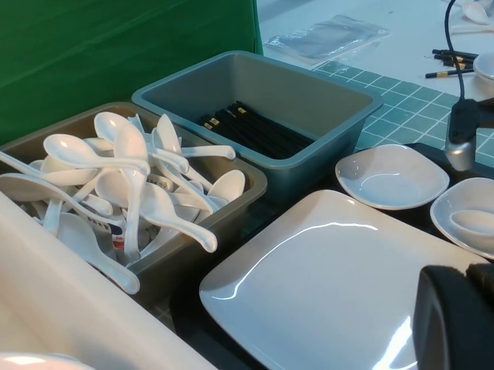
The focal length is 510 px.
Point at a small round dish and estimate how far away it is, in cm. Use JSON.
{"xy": [389, 177], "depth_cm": 66.4}
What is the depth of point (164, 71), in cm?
77.9
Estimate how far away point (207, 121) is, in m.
0.805
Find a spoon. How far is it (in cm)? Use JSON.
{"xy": [77, 237], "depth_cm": 50.1}
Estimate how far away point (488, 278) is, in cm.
10.4
